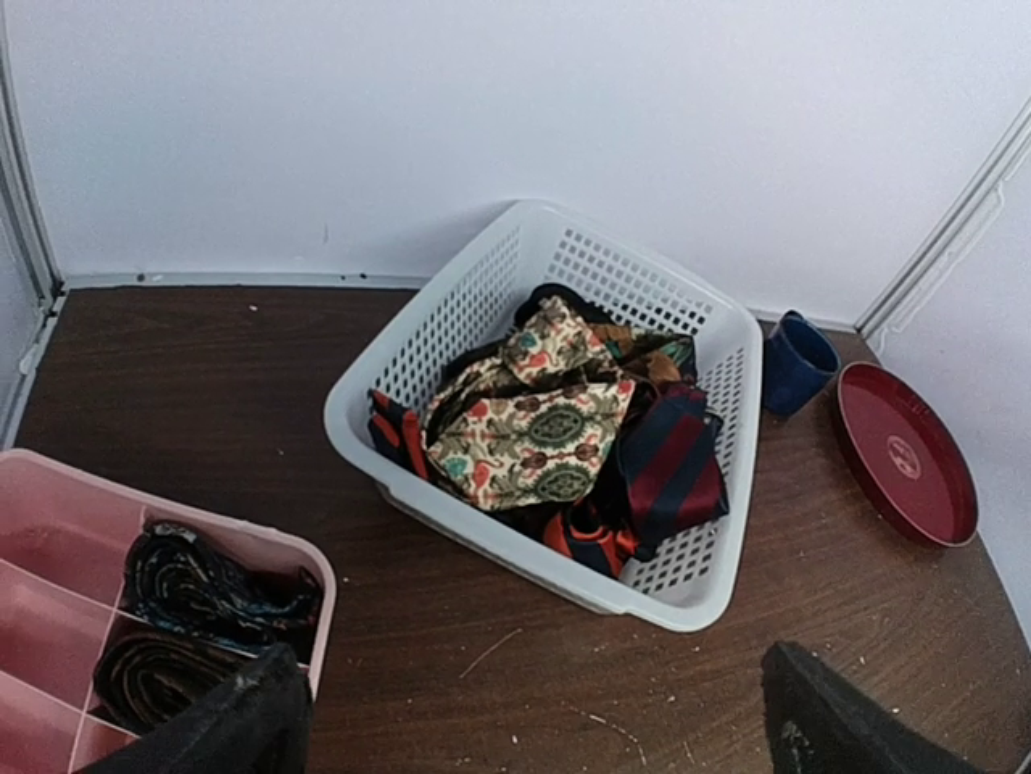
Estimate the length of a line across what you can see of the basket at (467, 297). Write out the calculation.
Physical size ≈ 26.7 cm
Opposite edges: (399, 315), (750, 499)
Apparent size = √((750 - 399)² + (499 - 315)²) = 396 px
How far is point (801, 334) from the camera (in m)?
0.580
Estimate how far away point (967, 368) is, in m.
0.681
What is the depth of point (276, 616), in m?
0.242
